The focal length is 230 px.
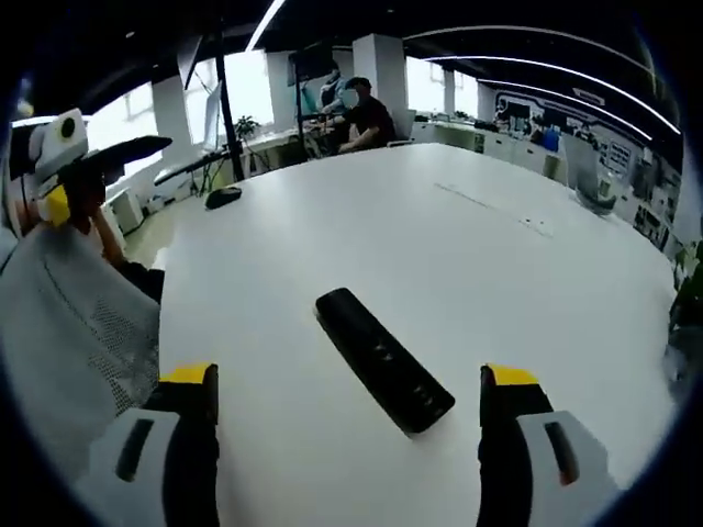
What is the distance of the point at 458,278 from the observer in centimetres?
24.6

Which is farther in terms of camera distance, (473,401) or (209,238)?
(209,238)

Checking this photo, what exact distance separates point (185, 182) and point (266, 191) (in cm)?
451.3

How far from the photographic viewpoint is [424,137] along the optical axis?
2.78 m

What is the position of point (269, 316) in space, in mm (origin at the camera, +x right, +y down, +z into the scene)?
(-82, 55, 227)

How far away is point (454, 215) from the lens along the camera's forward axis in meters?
0.37

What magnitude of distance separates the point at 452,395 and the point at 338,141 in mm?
2517

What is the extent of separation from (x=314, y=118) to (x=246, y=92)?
9.340 feet

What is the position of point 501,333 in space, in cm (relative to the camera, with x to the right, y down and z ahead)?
(14.6, 6.7, 18.0)

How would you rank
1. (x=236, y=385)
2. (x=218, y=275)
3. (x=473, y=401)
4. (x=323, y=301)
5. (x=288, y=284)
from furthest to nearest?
(x=218, y=275)
(x=288, y=284)
(x=323, y=301)
(x=236, y=385)
(x=473, y=401)

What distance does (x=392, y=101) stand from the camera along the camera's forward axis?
10.716 ft

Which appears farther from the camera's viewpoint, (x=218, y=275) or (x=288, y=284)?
(x=218, y=275)

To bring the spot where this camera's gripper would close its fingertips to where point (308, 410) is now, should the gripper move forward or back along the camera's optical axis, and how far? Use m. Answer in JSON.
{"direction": "forward", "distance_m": 0.021}

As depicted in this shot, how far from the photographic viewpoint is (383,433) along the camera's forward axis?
0.13m

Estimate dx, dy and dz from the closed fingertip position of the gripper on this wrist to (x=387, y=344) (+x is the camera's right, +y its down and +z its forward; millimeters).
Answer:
(19, 9, 49)

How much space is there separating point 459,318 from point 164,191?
17.040 feet

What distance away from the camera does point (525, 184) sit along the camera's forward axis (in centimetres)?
51.8

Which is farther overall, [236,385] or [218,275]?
[218,275]

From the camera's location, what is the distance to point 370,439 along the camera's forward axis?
127 millimetres

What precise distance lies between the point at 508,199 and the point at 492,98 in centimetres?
543.8

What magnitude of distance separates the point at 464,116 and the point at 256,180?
516.7 cm

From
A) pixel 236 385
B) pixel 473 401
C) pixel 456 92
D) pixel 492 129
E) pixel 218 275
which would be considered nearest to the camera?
pixel 473 401

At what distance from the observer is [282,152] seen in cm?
222.3

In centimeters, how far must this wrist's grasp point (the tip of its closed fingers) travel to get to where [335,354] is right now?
6.9

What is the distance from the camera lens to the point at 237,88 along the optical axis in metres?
3.00

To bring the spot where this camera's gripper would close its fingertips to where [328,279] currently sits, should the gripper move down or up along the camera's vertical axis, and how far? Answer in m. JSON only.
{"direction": "up", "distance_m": 0.037}

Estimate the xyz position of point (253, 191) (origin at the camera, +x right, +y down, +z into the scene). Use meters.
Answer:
(-0.264, -0.199, 0.578)
